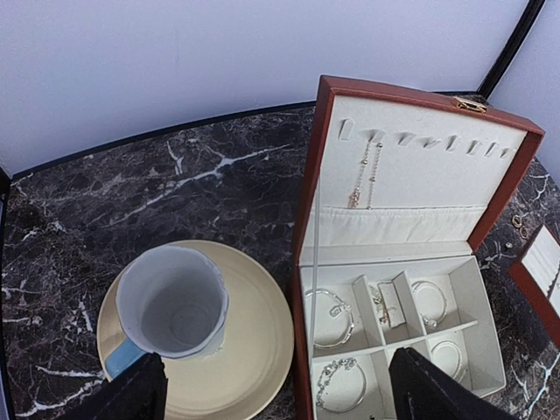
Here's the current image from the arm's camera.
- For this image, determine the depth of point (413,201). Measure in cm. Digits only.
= 26.6
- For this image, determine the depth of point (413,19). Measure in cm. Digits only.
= 43.8
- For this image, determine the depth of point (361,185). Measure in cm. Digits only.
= 24.7
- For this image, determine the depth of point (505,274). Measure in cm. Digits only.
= 36.6
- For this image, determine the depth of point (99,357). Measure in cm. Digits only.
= 25.9
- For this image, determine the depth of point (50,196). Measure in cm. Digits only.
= 35.4
